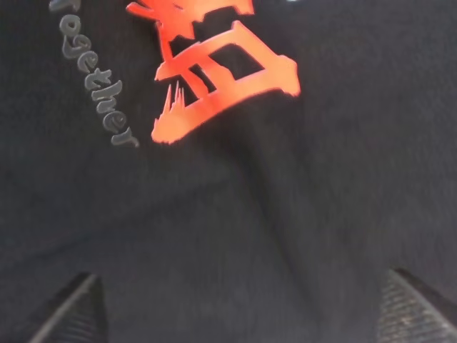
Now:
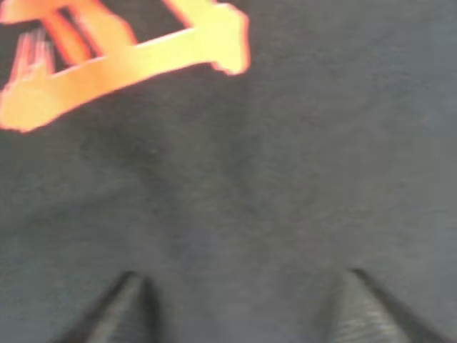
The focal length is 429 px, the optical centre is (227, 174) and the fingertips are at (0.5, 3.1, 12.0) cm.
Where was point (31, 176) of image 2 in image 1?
[172, 172]
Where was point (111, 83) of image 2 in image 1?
[220, 106]
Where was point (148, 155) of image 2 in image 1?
[244, 150]
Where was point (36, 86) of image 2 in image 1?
[175, 114]
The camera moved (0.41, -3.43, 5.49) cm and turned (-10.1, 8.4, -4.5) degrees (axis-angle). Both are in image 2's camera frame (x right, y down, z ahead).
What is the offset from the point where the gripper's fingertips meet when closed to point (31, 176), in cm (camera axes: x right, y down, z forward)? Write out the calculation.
Same point in image 1: (172, 172)
Lens distortion: small
Corrected for the turn = (172, 172) rotated by (10.1, -8.4, 4.5) degrees = (108, 87)
Disparity in y = 87 - 176 = -89 px
Pixels from centre = 87 - 174 = -87 px
Depth = (focal length * move down - pixels from centre * move ahead) / disparity = (429 * (-3.43) - (-87) * 5.49) / (-89) = (-1471.47 - (-477.63)) / (-89) = -993.84 / (-89) = 11.2 cm
Right of the camera = (x - centre x) * depth / focal length = (31 - 227) * 11.2 / 429 = -5.1 cm
Down from the camera = (y - centre y) * depth / focal length = (176 - 174) * 11.2 / 429 = 0.1 cm
From the fingertips = (right, down, depth) - fingertips = (-5.1, 0.1, 11.2) - (0.5, 3.1, 12.0) = (-5.6, -3.0, -0.8) cm
Is that point where the fingertips would close? no
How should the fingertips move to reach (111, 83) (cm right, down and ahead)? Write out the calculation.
Same point in image 1: (220, 106)
Lens distortion: small
Corrected for the turn = (220, 106) rotated by (10.1, -8.4, 4.5) degrees = (163, 21)
Disparity in y = 21 - 83 = -62 px
Pixels from centre = 21 - 174 = -153 px
Depth = (focal length * move down - pixels from centre * move ahead) / disparity = (429 * (-3.43) - (-153) * 5.49) / (-62) = (-1471.47 - (-839.97)) / (-62) = -631.5 / (-62) = 10.2 cm
Right of the camera = (x - centre x) * depth / focal length = (111 - 227) * 10.2 / 429 = -2.8 cm
Down from the camera = (y - centre y) * depth / focal length = (83 - 174) * 10.2 / 429 = -2.2 cm
From the fingertips = (right, down, depth) - fingertips = (-2.8, -2.2, 10.2) - (0.5, 3.1, 12.0) = (-3.3, -5.3, -1.8) cm
Is that point where the fingertips would close? no
